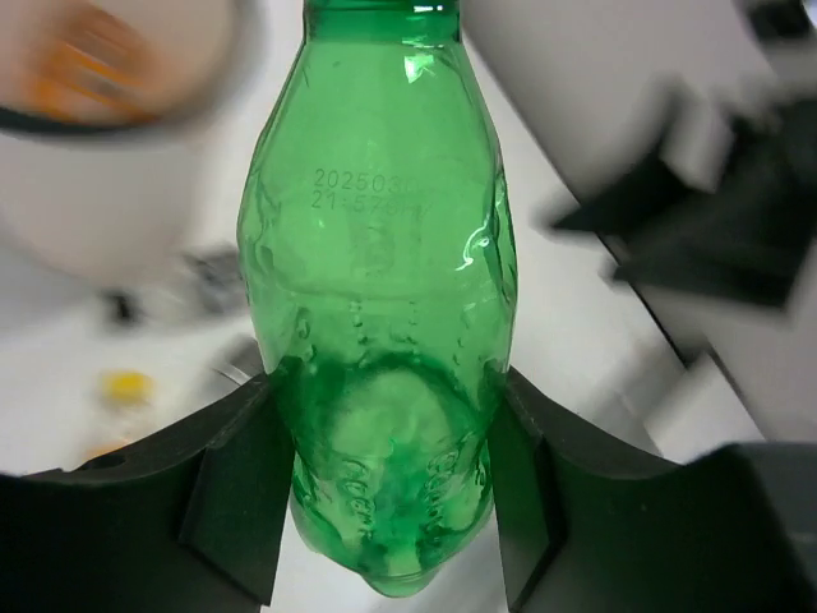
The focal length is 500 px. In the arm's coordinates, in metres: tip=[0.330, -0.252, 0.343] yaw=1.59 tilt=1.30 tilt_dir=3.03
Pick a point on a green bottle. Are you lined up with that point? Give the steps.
Green bottle: pixel (381, 244)
Spot straight below the gripper: (392, 368)
Gap right in the image ≈ -0.026 m
Gap up in the image ≈ 0.005 m
Image right, in the arm's axes = (cos(yaw), sin(yaw)) = (cos(1.59), sin(1.59)) = (-0.019, 1.000)
Image up, in the arm's axes = (-sin(yaw), cos(yaw)) = (-1.000, -0.019)
Move = gap right · image right + gap up · image up = -0.026 · (-0.019, 1.000) + 0.005 · (-1.000, -0.019) = (-0.005, -0.026) m
Target = tip + move = (0.330, -0.252) + (-0.005, -0.026) = (0.325, -0.278) m
Length of the move = √((-0.005)² + (-0.026)²) = 0.026 m
Lined up (within 0.02 m)? 0.026 ≥ 0.02, so no
